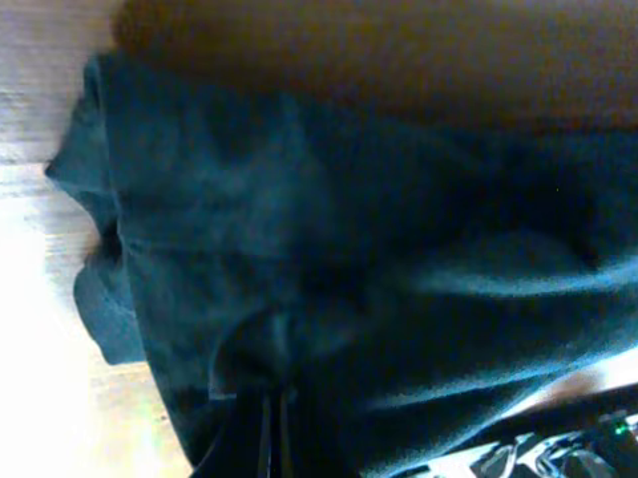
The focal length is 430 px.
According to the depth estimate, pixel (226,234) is 15.1 cm from the camera.
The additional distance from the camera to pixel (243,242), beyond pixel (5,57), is 5.6 cm.
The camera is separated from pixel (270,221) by 15.4 cm.
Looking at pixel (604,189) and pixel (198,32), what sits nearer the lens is pixel (198,32).
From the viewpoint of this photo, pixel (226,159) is 13.1 cm away.
